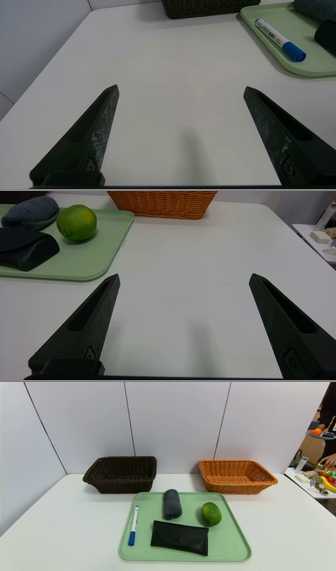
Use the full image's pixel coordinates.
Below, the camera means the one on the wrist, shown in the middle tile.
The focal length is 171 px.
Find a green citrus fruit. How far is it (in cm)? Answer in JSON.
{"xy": [76, 222], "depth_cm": 30.0}
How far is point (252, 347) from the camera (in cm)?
19.1
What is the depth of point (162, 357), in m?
0.181
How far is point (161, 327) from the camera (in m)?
0.207
